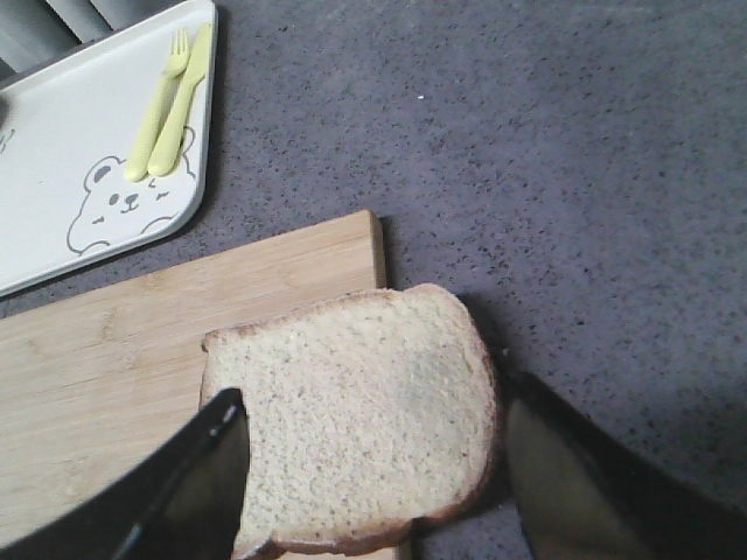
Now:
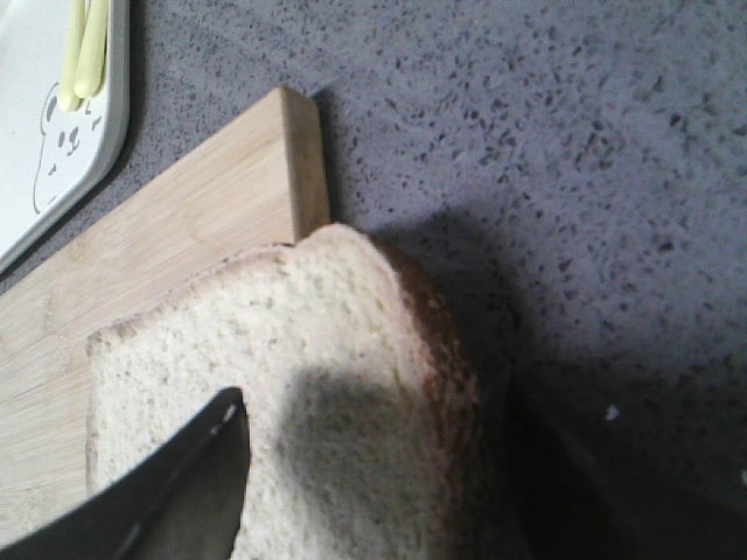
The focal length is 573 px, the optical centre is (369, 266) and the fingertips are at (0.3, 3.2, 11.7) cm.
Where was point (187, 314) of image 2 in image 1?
[310, 322]
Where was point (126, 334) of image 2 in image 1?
[246, 333]
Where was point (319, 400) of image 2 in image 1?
[415, 368]
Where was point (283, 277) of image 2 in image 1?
[390, 306]
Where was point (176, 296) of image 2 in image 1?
[302, 312]
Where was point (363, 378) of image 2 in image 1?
[444, 357]
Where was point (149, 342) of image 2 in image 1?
[273, 338]
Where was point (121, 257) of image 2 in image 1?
[209, 290]
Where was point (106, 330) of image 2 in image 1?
[226, 330]
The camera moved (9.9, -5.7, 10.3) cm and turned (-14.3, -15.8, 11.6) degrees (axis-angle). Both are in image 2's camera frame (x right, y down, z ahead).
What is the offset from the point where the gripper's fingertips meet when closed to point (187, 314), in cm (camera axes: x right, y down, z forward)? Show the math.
In image 1: (310, 322)
Lens distortion: small
Corrected for the turn = (310, 322) rotated by (14.3, 15.8, -11.6) degrees = (467, 173)
Shift in x = 467 - 187 = 280 px
Pixels from centre = 467 - 369 = 98 px
Depth = (focal length * move right - pixels from centre * move ahead) / shift = (573 * 9.9 - 98 * 10.3) / 280 = (5672.7 - 1009.4) / 280 = 4663.3 / 280 = 16.7 cm
Right of the camera = (x - centre x) * depth / focal length = (187 - 369) * 16.7 / 573 = -5.3 cm
Down from the camera = (y - centre y) * depth / focal length = (314 - 266) * 16.7 / 573 = 1.4 cm
Offset = (right, down, depth) - fingertips = (-5.3, 1.4, 16.7) - (0.3, 3.2, 11.7) = (-5.6, -1.8, 5.0) cm
Between the fingers? no
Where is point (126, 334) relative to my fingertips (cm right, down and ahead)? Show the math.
In image 1: (246, 333)
Lens distortion: small
Corrected for the turn = (246, 333) rotated by (14.3, 15.8, -11.6) degrees = (407, 196)
Shift in x = 407 - 126 = 281 px
Pixels from centre = 407 - 369 = 38 px
Depth = (focal length * move right - pixels from centre * move ahead) / shift = (573 * 9.9 - 38 * 10.3) / 281 = (5672.7 - 391.4) / 281 = 5281.3 / 281 = 18.8 cm
Right of the camera = (x - centre x) * depth / focal length = (126 - 369) * 18.8 / 573 = -8.0 cm
Down from the camera = (y - centre y) * depth / focal length = (334 - 266) * 18.8 / 573 = 2.2 cm
Offset = (right, down, depth) - fingertips = (-8.0, 2.2, 18.8) - (0.3, 3.2, 11.7) = (-8.3, -1.0, 7.1) cm
Between the fingers? no
